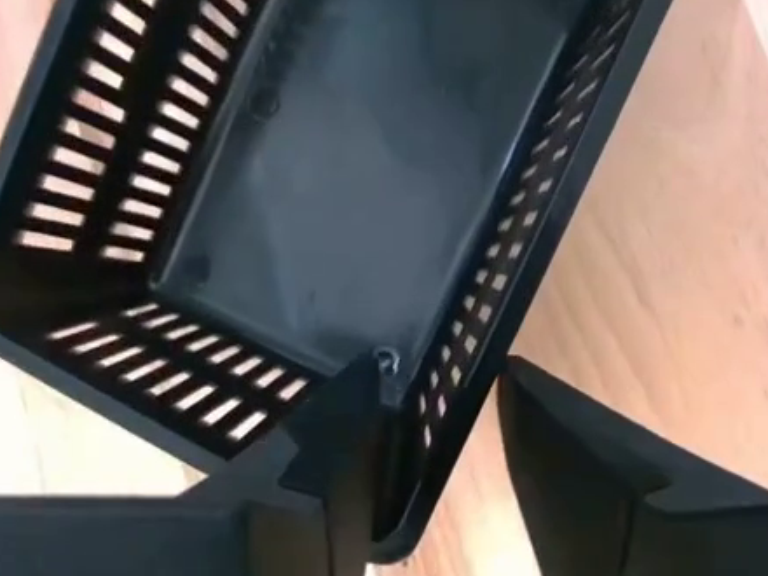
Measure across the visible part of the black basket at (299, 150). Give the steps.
Real size ≈ 12.0 cm
Opposite edges: (42, 38), (544, 271)
Size in pixels = sqrt((544 - 42)^2 + (271 - 38)^2) = 553 px
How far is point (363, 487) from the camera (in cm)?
8.9
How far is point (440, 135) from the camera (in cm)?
16.1
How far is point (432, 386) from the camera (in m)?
0.147
